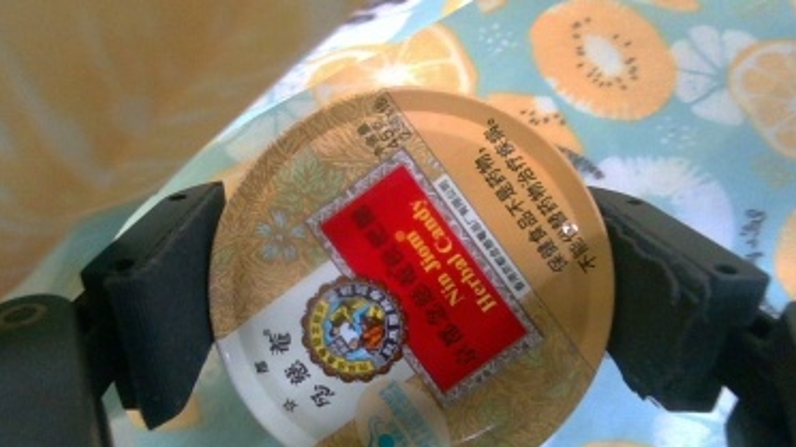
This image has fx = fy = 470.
Depth of the round candy tin from the viewer (inches)? No need to be exact. -> about 3 inches
